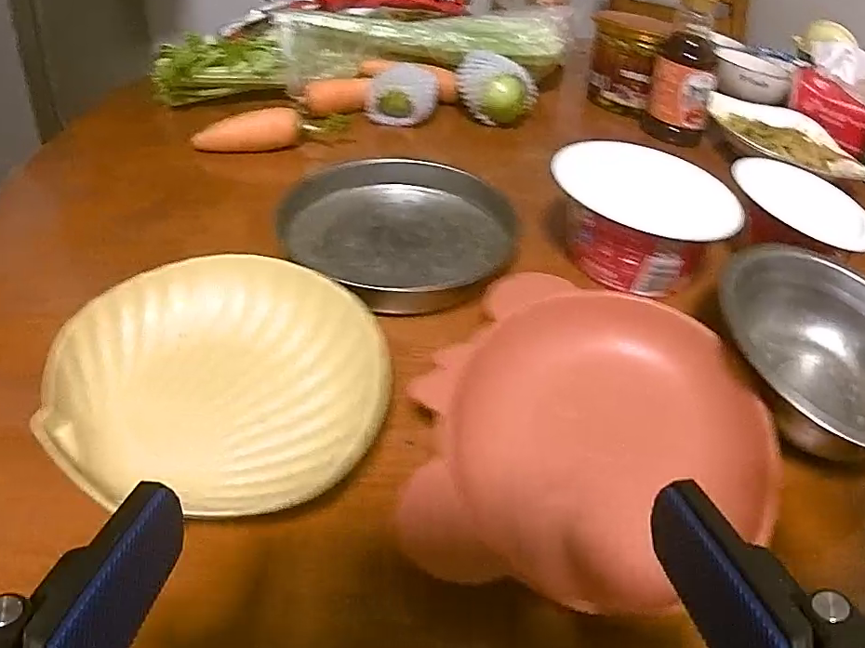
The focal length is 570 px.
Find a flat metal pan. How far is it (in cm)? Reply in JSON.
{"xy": [398, 235], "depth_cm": 33.6}
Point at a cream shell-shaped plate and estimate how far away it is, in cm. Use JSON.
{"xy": [219, 383], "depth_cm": 24.1}
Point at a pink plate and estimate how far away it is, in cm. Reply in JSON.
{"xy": [599, 443], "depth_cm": 22.3}
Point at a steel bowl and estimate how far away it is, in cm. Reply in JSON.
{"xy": [832, 346], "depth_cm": 26.8}
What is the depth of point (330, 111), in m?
0.471
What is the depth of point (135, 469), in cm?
20.4
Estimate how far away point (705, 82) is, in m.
0.432
